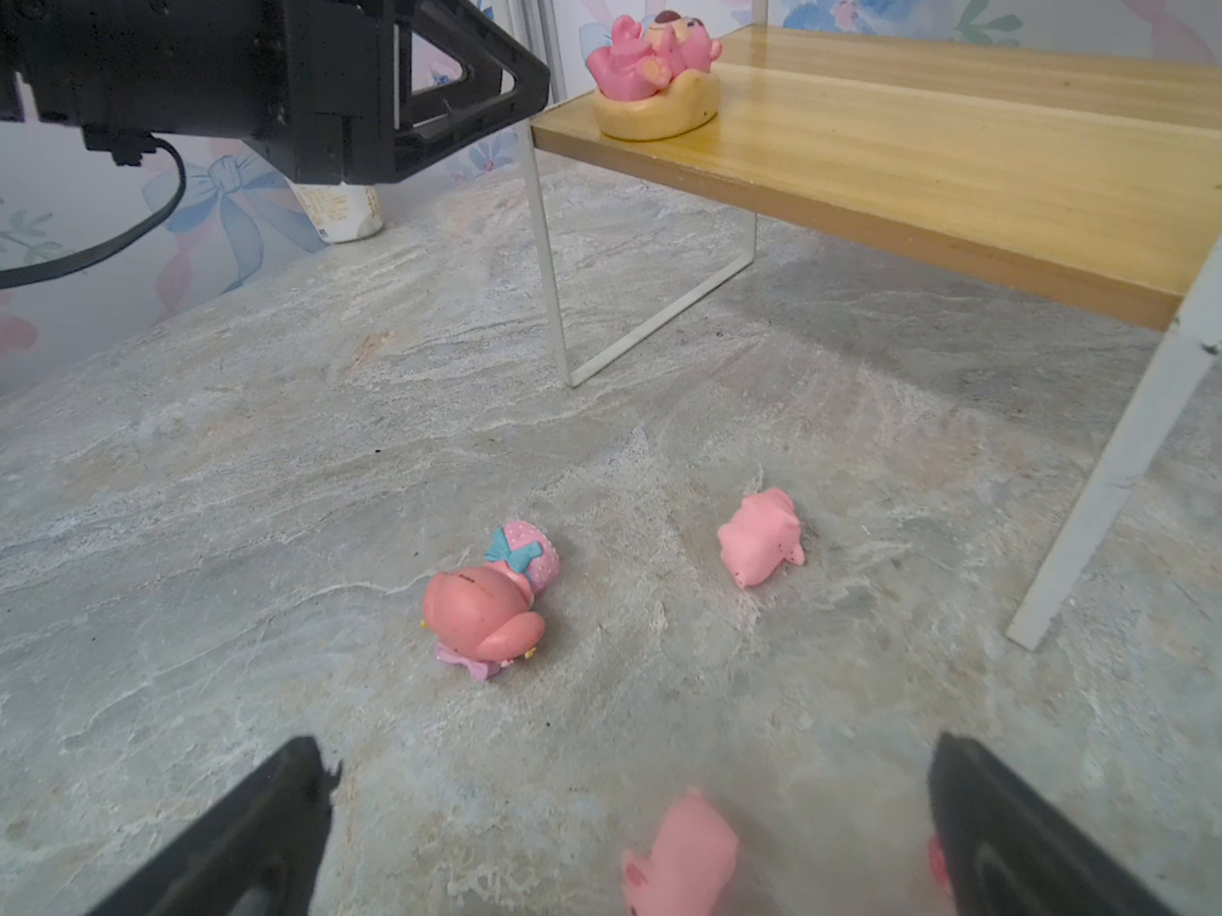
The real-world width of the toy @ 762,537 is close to 4 cm.
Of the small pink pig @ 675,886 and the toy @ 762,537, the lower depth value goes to the small pink pig.
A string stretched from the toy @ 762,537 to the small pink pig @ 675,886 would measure 13 cm.
